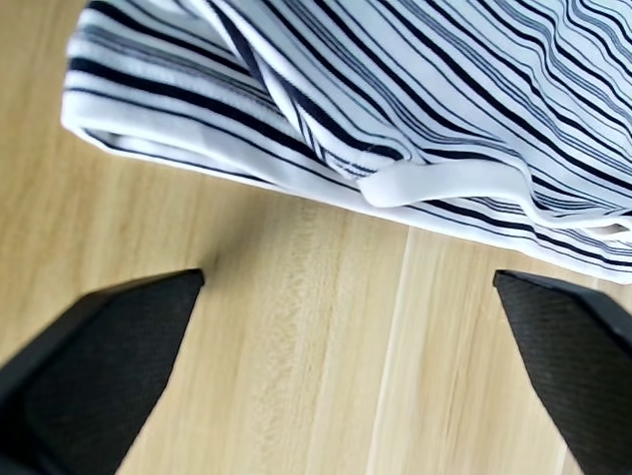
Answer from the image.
Question: Which one is more in the foreground, the point at [454, 236] or the point at [534, 339]?
Answer: point at [534, 339]

Question: If I drew a straight line from the point at [534, 339] to the point at [454, 236], how long would it be? Answer in inches. Leave out the unit.
Answer: 3.1

Question: Does the point at [450, 18] or the point at [256, 438] sit farther from the camera?
Answer: point at [450, 18]

Question: Which is farther away in this picture, the point at [526, 334] or the point at [285, 288]?
Answer: point at [285, 288]

Question: What's the distance to the point at [606, 300] from the camera position? Answer in inches. Leave out the unit.
Answer: 2.3

